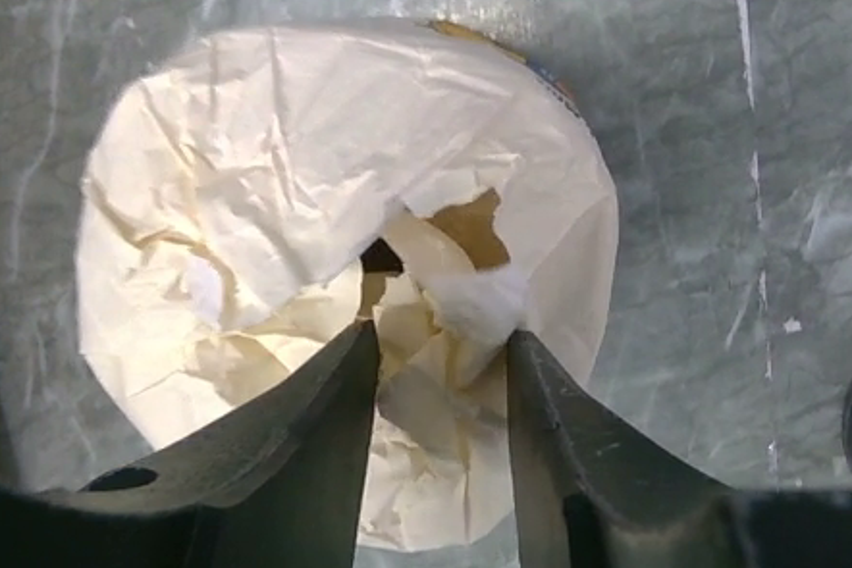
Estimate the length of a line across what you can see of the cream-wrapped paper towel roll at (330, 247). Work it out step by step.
Actual span: about 10.7 cm
Edge pixels: (99, 141), (590, 368)
Apparent span = sqrt((590 - 99)^2 + (368 - 141)^2) = 541 px
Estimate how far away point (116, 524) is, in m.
0.041
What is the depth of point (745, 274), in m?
0.254
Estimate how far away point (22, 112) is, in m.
0.274
